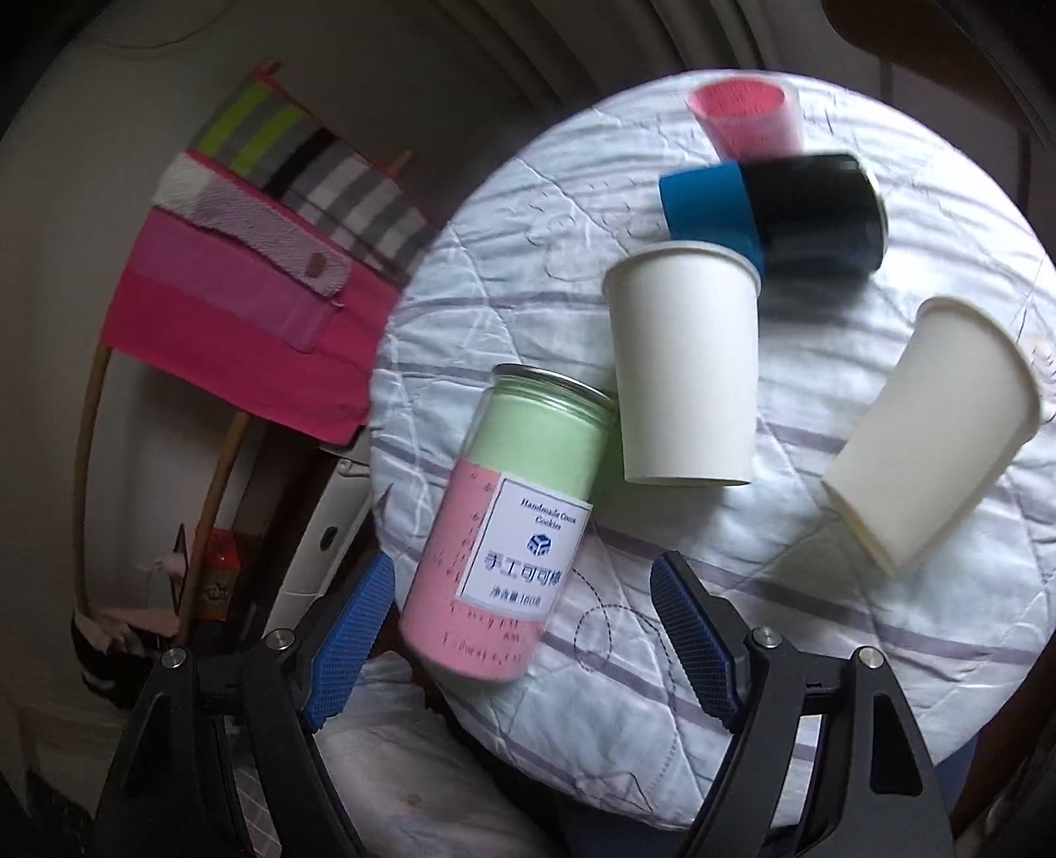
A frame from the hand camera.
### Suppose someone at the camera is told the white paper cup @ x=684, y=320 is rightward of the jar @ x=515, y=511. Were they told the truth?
Yes

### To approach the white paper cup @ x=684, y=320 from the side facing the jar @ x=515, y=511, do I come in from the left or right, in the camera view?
Left

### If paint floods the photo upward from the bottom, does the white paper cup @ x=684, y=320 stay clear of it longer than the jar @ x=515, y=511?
Yes

